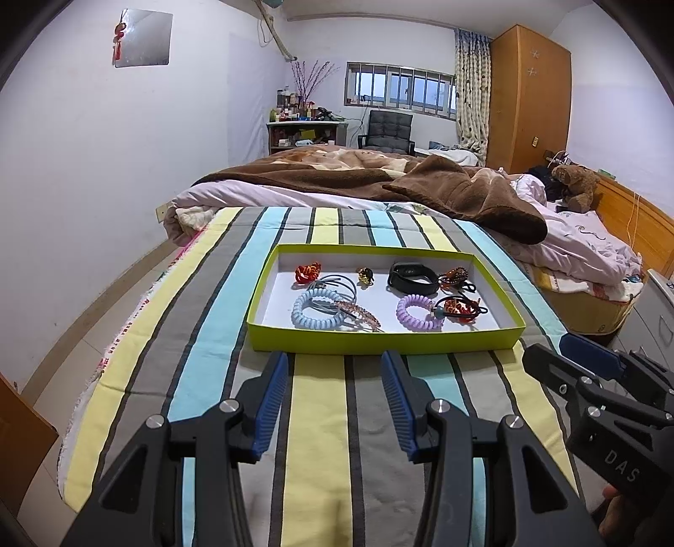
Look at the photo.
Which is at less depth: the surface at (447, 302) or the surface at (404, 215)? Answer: surface at (447, 302)
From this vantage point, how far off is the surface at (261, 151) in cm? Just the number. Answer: 218.2
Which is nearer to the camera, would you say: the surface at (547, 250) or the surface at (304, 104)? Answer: surface at (547, 250)
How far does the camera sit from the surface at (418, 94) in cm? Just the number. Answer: 205.6
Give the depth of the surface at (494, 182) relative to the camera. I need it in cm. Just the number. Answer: 62.5
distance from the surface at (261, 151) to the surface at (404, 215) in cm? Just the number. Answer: 220.8
